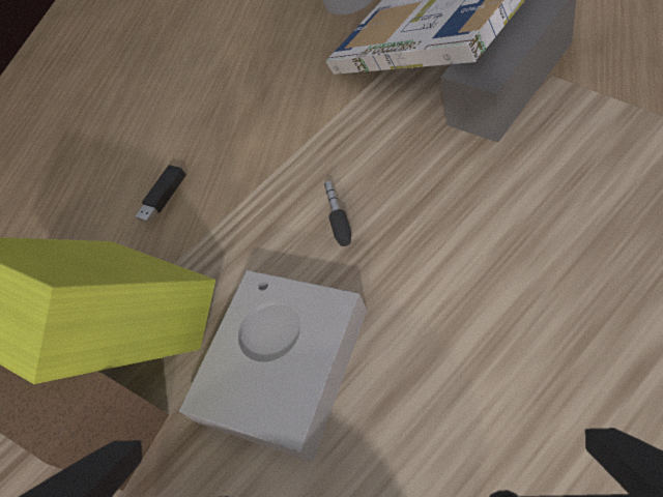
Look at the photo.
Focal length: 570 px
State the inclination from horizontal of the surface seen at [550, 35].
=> 90°.
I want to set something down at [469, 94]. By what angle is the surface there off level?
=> 90°.
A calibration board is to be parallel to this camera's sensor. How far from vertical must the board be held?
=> 53°.
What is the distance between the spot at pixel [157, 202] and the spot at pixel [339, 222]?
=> 15.0 cm.
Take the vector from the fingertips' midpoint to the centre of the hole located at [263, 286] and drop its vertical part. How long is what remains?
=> 16.7 cm.
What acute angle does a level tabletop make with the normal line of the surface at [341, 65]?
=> 0°.
